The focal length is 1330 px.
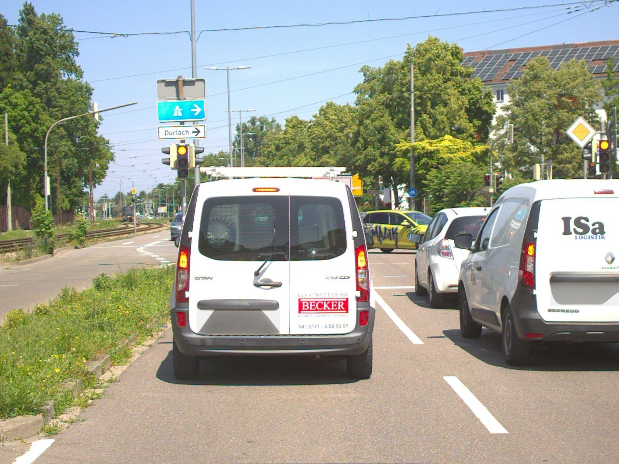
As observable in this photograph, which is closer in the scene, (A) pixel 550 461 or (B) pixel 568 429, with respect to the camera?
(A) pixel 550 461

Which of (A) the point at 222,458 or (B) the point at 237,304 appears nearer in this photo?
(A) the point at 222,458

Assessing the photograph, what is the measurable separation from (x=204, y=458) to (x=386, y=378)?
3.90m

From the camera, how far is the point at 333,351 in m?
11.1

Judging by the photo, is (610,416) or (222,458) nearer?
(222,458)

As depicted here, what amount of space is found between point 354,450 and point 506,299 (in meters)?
5.23

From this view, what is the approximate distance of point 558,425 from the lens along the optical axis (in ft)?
30.7

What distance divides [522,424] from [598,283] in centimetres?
295

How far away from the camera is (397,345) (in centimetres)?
1460

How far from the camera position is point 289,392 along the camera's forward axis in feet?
35.9

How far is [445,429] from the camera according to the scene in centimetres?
907

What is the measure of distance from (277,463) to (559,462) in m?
1.69

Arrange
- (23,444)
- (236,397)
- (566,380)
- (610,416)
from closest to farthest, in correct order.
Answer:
1. (23,444)
2. (610,416)
3. (236,397)
4. (566,380)

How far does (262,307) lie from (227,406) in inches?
47.9

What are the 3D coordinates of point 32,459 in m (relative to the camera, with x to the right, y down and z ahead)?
(-1.68, 1.37, 8.06)

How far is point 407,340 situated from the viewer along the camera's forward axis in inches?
601

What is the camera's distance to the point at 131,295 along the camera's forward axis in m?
17.9

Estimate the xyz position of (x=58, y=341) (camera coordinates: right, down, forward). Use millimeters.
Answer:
(-2428, 1052, 12883)

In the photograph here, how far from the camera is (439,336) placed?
15618mm

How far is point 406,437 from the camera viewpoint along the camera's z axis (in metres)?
8.77

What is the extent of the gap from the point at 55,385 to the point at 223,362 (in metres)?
2.20

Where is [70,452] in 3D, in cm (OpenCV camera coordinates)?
(-149, 136, 830)

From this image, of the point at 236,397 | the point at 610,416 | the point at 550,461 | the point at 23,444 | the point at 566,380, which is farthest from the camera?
the point at 566,380
